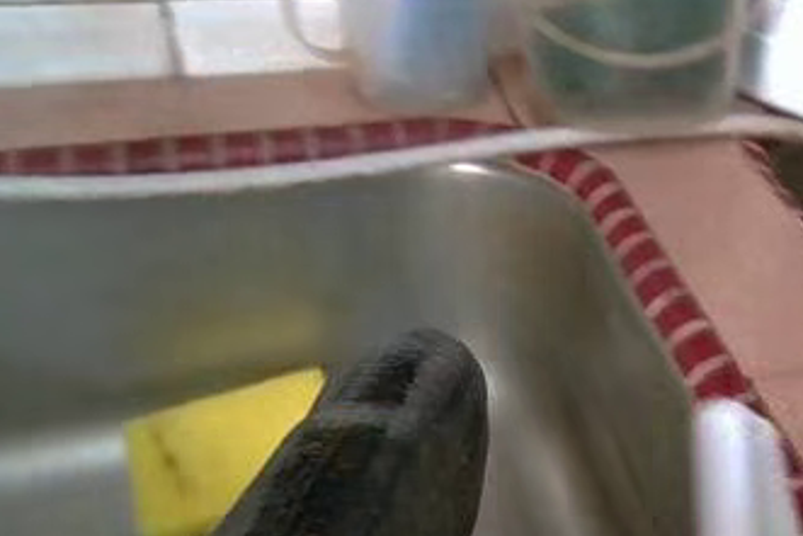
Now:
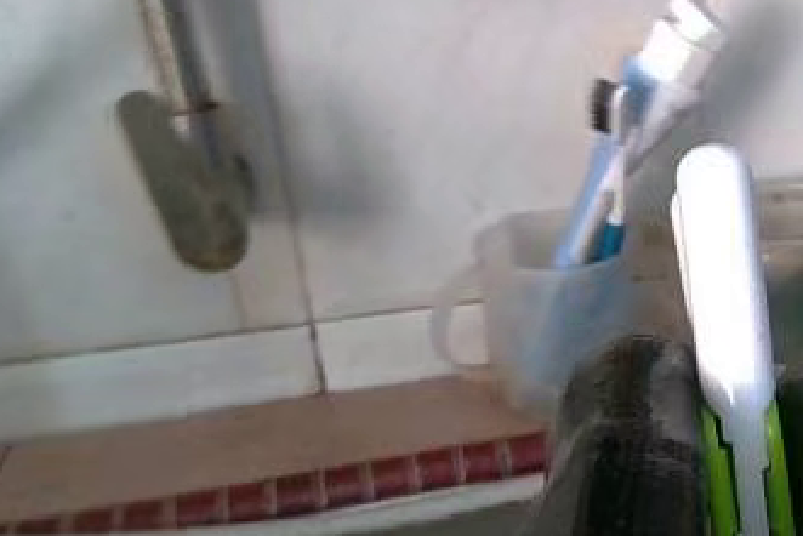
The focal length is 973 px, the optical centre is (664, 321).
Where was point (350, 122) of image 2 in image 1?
out of view
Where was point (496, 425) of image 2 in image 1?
[348, 113]
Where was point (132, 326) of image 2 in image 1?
out of view
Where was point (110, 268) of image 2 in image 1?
out of view
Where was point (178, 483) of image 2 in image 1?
[22, 139]
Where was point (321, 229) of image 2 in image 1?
out of view
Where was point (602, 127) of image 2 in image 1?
out of view
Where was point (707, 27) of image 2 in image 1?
out of view
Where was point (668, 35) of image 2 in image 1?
out of view
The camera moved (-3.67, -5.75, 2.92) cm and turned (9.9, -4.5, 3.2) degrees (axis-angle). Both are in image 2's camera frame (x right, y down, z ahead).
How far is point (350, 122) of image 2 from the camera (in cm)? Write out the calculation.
Same point in image 1: out of view, so can't triangulate
Depth by eye: about 41.5 cm
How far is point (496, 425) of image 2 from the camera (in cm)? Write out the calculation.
Same point in image 1: (348, 113)
Lens distortion: small
With the camera's turn undone = (348, 113) rotated by (-9.9, 4.5, -3.2) degrees = (430, 302)
Shift in y = 302 - 425 = -123 px
Pixels from centre = 302 - 321 = -19 px
Depth = (focal length * move down - pixels from centre * move ahead) / shift = (973 * (-5.75) - (-19) * 2.92) / (-123) = (-5594.75 - (-55.48)) / (-123) = -5539.27 / (-123) = 45.0 cm
